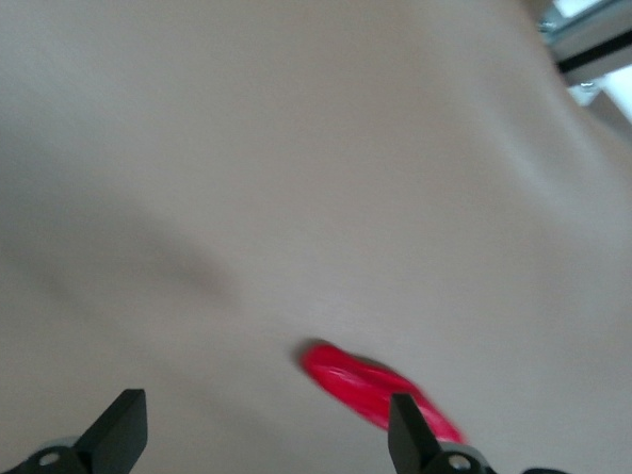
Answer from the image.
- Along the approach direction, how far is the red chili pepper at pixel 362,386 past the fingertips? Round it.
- 4 inches
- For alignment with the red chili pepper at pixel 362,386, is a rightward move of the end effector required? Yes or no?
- Yes
